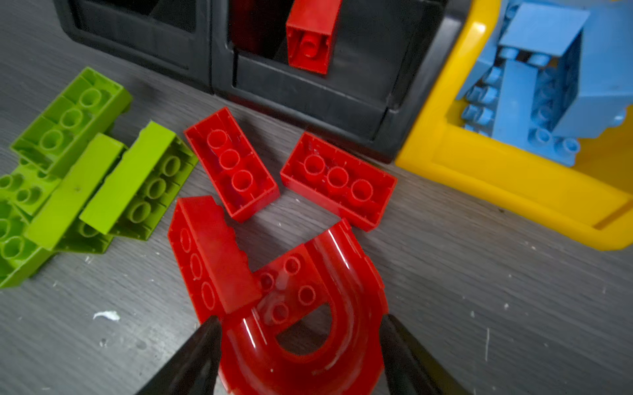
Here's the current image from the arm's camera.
The yellow container at column 495, row 163 stays where it is. Does the red lego at column 326, row 174 need to be moved left or right to reach it?
(A) left
(B) right
(B)

Looking at the gripper camera image, is the red lego at column 326, row 174 narrower than 0.06 m?
(A) Yes
(B) No
(A)

